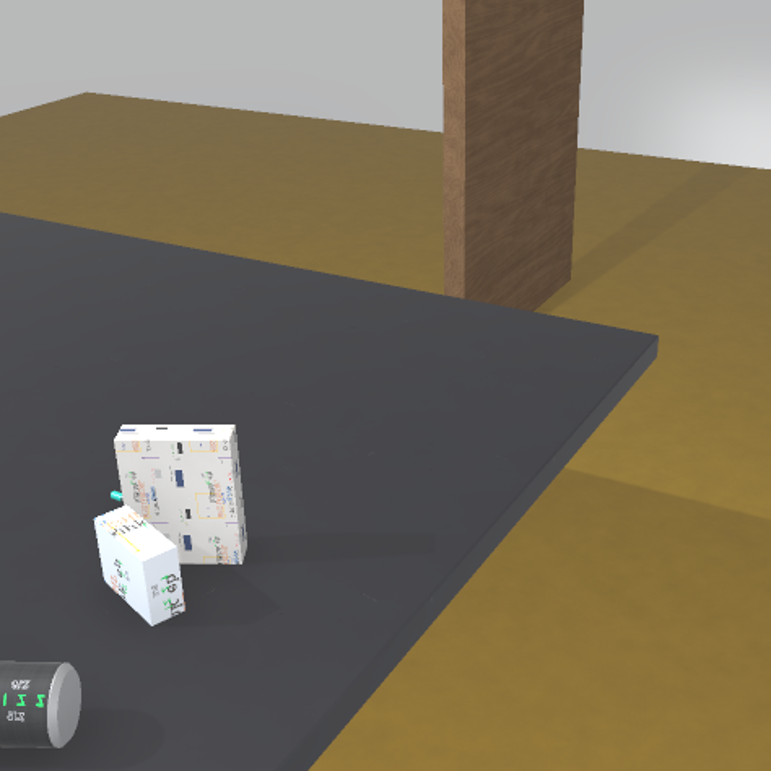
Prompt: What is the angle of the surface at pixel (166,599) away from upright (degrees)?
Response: 0 degrees

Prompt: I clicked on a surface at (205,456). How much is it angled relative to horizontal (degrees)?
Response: 90 degrees

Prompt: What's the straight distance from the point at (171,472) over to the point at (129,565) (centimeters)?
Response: 7.8 cm

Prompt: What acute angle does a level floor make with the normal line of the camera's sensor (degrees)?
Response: 26 degrees

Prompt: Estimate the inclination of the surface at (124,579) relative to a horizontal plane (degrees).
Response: 90 degrees

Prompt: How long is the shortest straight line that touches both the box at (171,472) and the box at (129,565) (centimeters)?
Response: 0.4 cm

